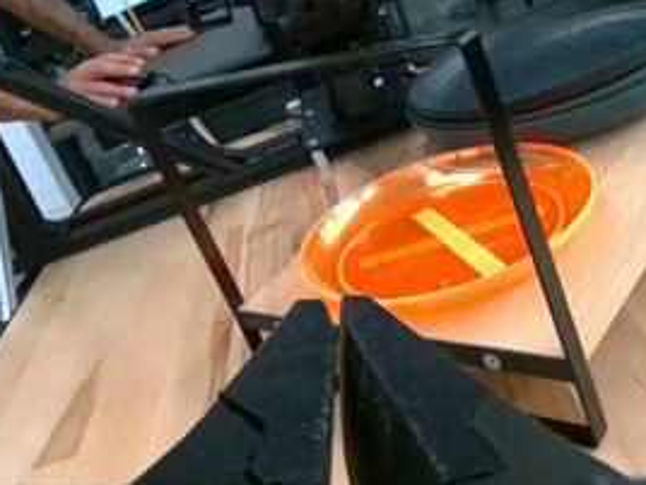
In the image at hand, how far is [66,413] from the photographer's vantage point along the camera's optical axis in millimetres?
515

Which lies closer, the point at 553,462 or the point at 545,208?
the point at 553,462

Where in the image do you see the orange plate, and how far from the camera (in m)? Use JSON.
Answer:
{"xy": [449, 232], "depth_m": 0.423}

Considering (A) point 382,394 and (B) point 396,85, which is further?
(B) point 396,85

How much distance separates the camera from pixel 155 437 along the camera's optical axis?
45.3 centimetres

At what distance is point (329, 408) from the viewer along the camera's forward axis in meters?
0.07

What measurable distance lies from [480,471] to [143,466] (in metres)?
0.40

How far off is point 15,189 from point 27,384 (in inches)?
10.58

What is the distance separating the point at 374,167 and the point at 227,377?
28.0 centimetres

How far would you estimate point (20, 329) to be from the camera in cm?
67.0

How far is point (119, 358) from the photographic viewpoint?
558mm

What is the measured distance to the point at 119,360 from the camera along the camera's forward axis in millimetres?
554

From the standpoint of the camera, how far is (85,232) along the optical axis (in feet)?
2.60

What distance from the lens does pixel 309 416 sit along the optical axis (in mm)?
72

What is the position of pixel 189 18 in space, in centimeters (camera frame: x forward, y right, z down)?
(57.9, -10.2, -16.9)

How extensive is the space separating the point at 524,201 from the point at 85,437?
1.057ft

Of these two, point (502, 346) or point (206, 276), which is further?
point (206, 276)

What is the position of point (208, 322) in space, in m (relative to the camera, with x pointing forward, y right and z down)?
(0.557, -0.082, 0.056)
